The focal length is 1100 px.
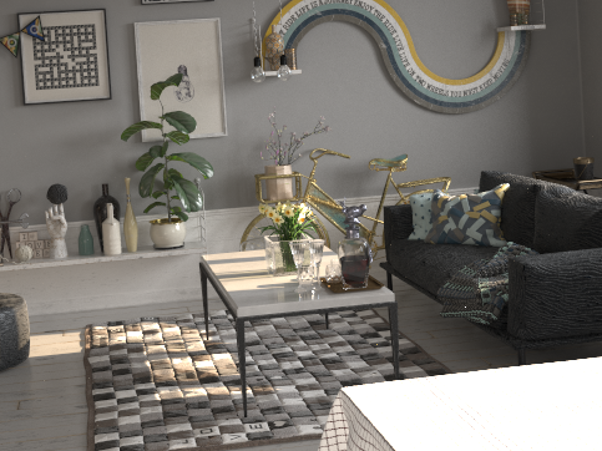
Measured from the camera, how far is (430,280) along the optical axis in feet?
20.4

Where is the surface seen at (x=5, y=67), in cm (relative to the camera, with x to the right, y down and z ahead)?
(-194, -103, 713)

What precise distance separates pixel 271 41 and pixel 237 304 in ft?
9.33

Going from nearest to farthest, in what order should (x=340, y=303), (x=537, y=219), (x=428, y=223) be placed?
(x=340, y=303) → (x=537, y=219) → (x=428, y=223)

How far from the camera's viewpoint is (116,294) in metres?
7.47

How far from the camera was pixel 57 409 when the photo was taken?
529 centimetres

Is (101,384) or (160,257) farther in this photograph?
(160,257)

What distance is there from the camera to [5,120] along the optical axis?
717 cm

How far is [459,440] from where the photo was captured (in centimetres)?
228

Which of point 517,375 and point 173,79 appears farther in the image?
point 173,79

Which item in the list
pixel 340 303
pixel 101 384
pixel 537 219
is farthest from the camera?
pixel 537 219

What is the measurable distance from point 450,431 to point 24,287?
5.45m

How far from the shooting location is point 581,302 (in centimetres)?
515

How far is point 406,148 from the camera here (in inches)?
305

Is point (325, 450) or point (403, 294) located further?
point (403, 294)

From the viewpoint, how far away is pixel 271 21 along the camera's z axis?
24.4 ft

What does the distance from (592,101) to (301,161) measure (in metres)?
2.11

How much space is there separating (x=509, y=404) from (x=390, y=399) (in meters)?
0.26

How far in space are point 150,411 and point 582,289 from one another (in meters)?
2.04

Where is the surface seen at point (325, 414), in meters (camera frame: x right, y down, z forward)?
(0.11, 0.82, 4.93)

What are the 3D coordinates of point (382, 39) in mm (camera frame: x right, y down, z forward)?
(562, -1289, 7570)

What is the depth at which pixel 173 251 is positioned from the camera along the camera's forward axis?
7.20m

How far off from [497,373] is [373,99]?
5083 millimetres
